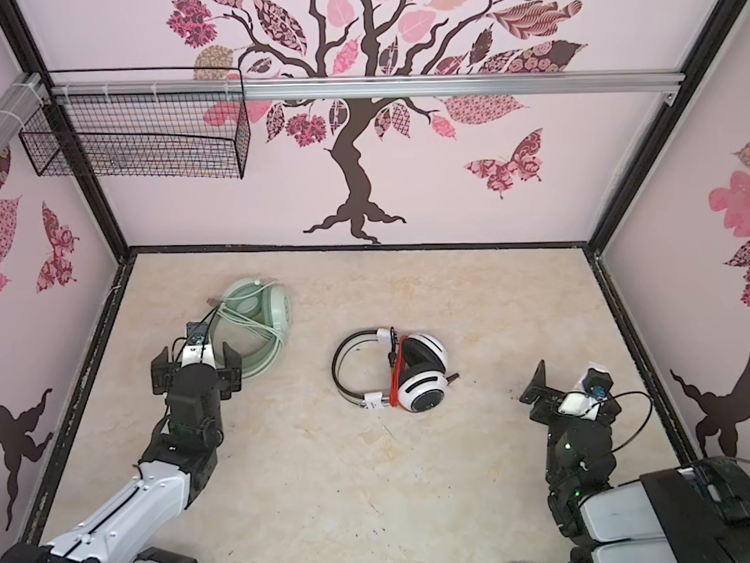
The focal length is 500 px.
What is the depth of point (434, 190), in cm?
117.6
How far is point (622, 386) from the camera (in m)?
0.997
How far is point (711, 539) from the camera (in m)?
0.446
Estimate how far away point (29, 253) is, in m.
0.852
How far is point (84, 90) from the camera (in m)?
0.917
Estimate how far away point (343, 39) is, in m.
0.893
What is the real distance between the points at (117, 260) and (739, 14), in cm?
134.0
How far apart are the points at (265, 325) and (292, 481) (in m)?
0.301
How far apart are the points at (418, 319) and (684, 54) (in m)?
0.702
